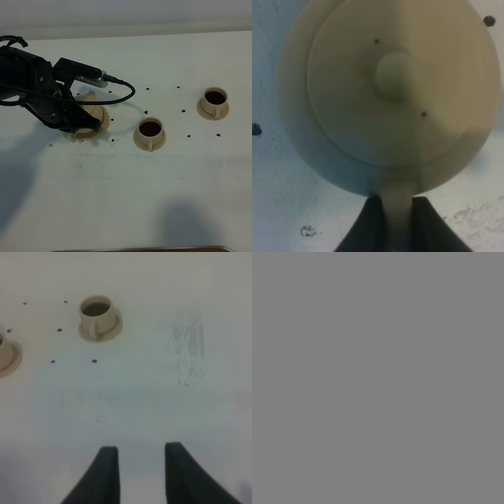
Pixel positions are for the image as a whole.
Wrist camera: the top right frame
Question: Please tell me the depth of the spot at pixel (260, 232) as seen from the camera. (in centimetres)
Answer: The spot at pixel (260, 232) sits about 18.6 cm away.

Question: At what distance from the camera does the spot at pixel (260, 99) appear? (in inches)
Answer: I'd estimate 7.0 in.

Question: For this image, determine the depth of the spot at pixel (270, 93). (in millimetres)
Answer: Its depth is about 178 mm.

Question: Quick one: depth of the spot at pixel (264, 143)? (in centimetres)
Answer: The depth is 18.1 cm.

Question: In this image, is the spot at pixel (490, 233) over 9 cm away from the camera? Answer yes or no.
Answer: Yes

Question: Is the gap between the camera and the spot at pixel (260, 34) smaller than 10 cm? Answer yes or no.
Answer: No

